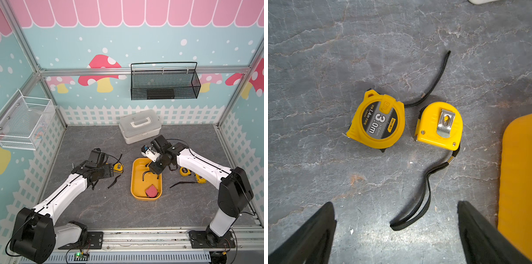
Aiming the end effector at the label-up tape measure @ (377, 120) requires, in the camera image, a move up.
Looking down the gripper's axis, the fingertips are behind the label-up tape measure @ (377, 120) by 8.9 cm.
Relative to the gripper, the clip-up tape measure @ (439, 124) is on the right.
